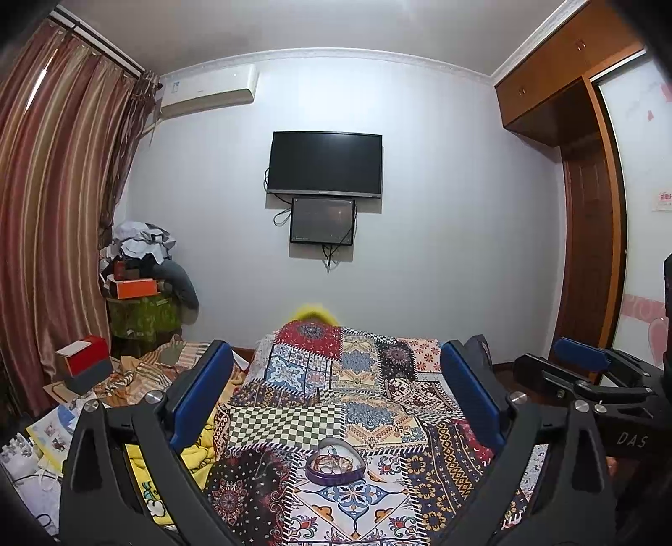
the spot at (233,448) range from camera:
1.3 ft
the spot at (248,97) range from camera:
5.0 ft
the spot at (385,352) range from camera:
3.1 ft
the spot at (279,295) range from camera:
5.6 ft
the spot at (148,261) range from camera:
4.3 ft
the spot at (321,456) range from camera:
1.2 ft
